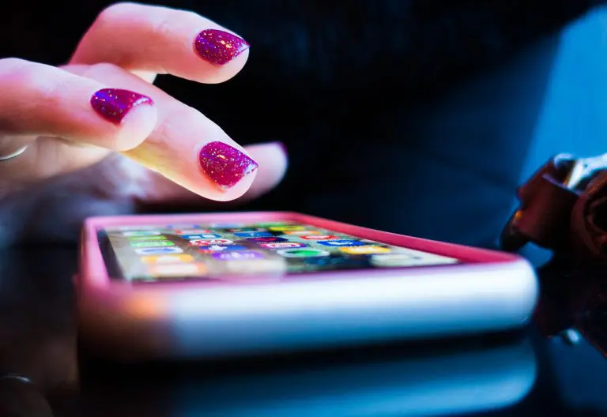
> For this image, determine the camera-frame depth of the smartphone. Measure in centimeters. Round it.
The camera is 12 centimeters from the smartphone.
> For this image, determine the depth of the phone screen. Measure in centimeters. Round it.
Roughly 15 centimeters.
